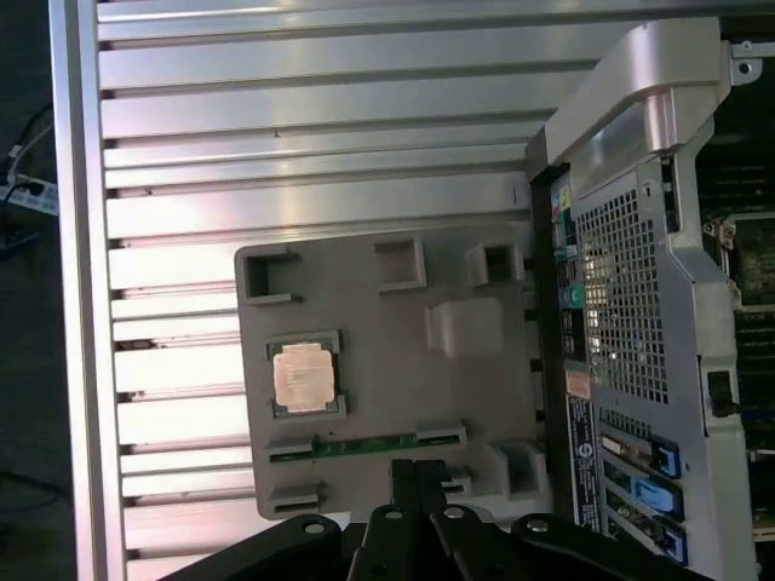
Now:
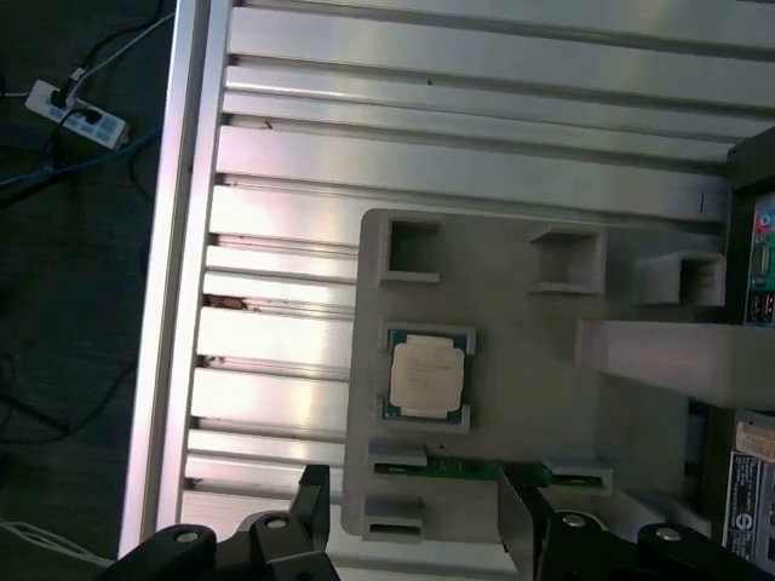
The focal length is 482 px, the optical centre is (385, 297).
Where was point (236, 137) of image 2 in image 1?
[122, 207]
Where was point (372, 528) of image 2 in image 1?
[276, 509]
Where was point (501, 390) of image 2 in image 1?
[372, 378]
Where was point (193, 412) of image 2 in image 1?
[121, 441]
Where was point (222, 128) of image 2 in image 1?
[108, 202]
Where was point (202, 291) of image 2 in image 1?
[113, 339]
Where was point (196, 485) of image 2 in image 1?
[135, 503]
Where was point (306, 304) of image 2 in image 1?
[204, 335]
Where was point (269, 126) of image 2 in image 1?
[149, 193]
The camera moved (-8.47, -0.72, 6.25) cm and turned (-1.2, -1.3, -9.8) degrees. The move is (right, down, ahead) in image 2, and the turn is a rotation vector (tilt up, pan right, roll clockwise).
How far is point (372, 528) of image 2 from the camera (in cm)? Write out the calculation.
Match in image 1: (276, 509)
Lens distortion: small
Without the rotation = (276, 509) rotated by (1.2, 1.3, 9.8) degrees = (255, 476)
Parallax in x = 255 - 372 = -117 px
Pixels from centre = 255 - 385 = -130 px
Depth = (focal length * move right - pixels from centre * move ahead) / parallax = (482 * (-8.47) - (-130) * 6.25) / (-117) = (-4082.54 - (-812.5)) / (-117) = -3270.04 / (-117) = 27.9 cm
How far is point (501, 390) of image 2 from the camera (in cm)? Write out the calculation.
Match in image 1: (372, 378)
Lens distortion: small
Without the rotation = (372, 378) rotated by (1.2, 1.3, 9.8) degrees = (370, 365)
Parallax in x = 370 - 501 = -131 px
Pixels from centre = 370 - 385 = -15 px
Depth = (focal length * move right - pixels from centre * move ahead) / parallax = (482 * (-8.47) - (-15) * 6.25) / (-131) = (-4082.54 - (-93.75)) / (-131) = -3988.79 / (-131) = 30.4 cm
